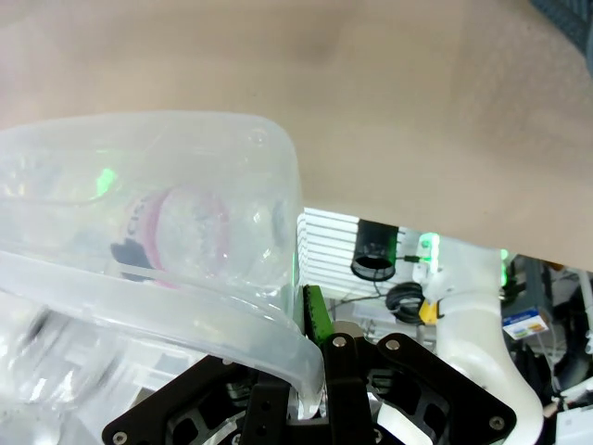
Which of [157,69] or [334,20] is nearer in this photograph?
[334,20]

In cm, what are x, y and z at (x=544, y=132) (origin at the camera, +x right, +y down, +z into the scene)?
(23.8, -9.4, 25.2)

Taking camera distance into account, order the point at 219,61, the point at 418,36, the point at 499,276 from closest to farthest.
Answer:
the point at 418,36
the point at 219,61
the point at 499,276

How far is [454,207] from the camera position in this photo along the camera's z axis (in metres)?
0.360

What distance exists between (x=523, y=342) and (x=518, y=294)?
990 millimetres

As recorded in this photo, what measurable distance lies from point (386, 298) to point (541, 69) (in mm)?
662

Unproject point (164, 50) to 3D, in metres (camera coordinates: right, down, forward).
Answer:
(-0.132, -0.179, 0.286)

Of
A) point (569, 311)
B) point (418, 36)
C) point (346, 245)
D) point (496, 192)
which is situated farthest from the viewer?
point (569, 311)

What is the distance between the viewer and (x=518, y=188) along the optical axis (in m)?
0.312

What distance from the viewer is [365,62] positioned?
259 mm

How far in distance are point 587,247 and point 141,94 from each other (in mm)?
605

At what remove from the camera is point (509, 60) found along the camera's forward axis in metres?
0.217

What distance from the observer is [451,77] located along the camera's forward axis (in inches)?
9.72

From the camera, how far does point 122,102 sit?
34.8 centimetres

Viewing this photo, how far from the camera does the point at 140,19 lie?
0.853ft

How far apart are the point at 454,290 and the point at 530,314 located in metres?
1.141

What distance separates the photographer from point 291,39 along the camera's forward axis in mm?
258

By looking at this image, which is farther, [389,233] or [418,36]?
[389,233]

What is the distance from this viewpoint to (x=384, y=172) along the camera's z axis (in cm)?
34.9

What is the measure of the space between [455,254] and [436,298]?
0.264ft

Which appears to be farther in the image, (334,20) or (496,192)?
(496,192)

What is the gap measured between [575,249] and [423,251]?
286 mm

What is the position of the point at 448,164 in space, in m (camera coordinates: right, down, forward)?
(0.156, -0.066, 0.317)
